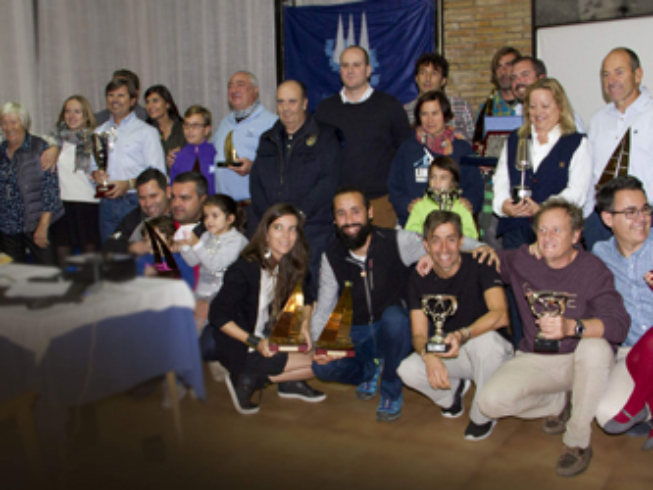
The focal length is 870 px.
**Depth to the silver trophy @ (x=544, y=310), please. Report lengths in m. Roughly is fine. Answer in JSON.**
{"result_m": 3.69}

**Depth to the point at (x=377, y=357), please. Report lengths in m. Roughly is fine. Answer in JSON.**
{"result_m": 4.47}

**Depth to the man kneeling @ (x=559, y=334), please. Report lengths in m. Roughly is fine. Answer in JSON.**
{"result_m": 3.57}

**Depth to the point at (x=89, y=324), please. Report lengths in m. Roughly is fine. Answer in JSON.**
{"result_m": 1.73}

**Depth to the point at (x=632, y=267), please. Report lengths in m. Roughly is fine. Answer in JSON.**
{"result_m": 3.86}

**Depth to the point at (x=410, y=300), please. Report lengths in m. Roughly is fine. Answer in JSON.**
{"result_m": 4.27}

